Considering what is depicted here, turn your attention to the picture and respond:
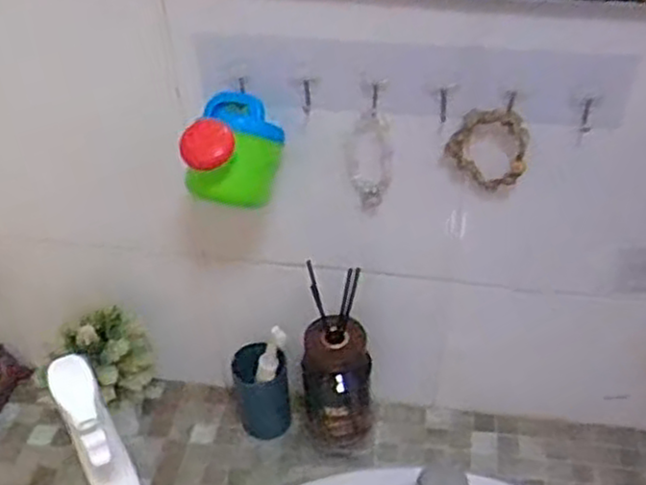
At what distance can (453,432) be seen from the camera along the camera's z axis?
2.678 feet

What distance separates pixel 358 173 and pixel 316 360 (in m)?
0.198

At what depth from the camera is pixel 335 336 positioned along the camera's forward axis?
2.394ft

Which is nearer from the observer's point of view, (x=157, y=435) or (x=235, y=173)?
(x=235, y=173)

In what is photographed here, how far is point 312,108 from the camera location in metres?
0.637

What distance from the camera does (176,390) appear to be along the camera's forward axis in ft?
2.892

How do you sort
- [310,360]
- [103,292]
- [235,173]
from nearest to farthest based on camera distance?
[235,173], [310,360], [103,292]

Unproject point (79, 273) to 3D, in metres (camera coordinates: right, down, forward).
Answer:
(-0.260, 0.034, 0.817)

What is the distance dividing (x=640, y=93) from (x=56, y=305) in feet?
2.028

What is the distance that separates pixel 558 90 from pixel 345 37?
174 mm

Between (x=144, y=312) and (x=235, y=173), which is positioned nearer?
(x=235, y=173)

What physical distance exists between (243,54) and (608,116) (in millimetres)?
294

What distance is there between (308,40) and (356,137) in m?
0.093

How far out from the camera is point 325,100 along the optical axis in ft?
2.071

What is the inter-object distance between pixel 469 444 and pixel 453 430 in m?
0.024

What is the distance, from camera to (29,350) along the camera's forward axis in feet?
2.901

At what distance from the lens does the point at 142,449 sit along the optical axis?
82.3 cm

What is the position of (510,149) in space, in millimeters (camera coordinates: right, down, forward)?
(151, -74, 612)

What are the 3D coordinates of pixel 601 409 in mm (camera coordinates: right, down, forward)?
(308, 185, 823)

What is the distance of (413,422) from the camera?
0.834m

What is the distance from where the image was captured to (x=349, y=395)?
76.1 centimetres

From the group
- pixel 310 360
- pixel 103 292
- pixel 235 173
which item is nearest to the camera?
pixel 235 173
